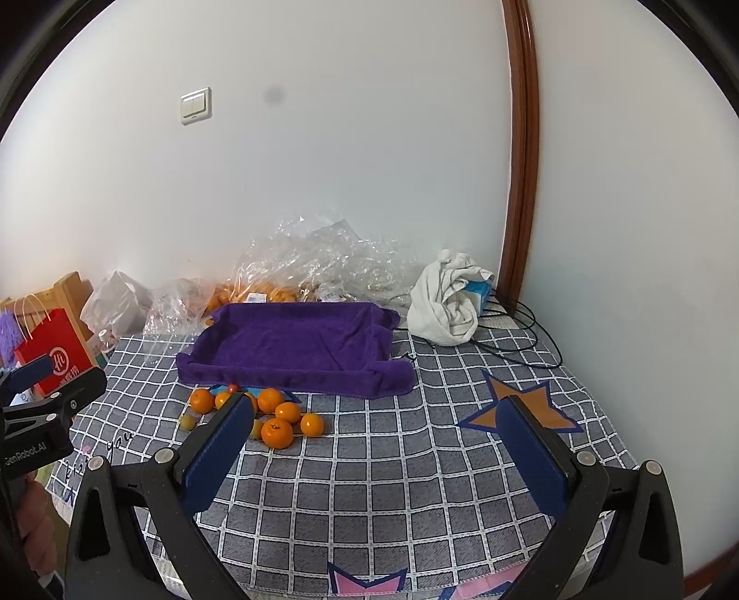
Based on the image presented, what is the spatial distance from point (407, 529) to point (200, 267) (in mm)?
764

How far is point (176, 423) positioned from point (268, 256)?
1.415 feet

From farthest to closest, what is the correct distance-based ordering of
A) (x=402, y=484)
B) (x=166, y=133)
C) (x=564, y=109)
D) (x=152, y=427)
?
(x=166, y=133), (x=564, y=109), (x=152, y=427), (x=402, y=484)

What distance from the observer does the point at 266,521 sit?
0.239 m

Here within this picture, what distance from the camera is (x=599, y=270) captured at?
0.395 m

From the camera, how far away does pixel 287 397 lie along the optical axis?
405mm

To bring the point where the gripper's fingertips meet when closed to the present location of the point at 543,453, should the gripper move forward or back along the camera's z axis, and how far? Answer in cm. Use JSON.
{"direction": "back", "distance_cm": 6.1}

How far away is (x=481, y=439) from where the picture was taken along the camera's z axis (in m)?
0.335

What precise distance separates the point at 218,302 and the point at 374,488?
56.0cm

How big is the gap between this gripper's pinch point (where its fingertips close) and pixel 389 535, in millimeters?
224

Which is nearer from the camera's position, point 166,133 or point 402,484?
point 402,484

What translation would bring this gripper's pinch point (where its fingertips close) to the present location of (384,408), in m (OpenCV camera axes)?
(0.013, 0.098, 0.263)

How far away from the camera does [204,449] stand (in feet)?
0.226

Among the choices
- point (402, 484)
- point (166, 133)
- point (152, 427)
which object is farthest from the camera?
point (166, 133)

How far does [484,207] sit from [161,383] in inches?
32.17

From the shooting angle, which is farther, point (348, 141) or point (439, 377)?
point (348, 141)

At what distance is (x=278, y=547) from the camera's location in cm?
21.4

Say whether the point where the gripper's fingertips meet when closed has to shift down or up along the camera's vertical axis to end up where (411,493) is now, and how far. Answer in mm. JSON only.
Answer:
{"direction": "down", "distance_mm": 166}

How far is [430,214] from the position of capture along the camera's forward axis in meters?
0.655

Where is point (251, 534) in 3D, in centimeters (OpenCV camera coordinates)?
(-13.6, 24.3, 22.2)

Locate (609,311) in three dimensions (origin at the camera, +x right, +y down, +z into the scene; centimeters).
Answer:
(41.4, -0.5, 37.7)

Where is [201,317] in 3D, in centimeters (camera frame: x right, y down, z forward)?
(-39.5, 0.8, 56.3)

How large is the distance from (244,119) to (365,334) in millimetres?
568

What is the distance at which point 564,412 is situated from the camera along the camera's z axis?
34.9cm

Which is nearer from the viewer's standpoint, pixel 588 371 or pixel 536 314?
pixel 588 371

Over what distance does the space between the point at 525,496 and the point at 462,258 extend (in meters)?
0.514

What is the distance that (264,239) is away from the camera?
61.4cm
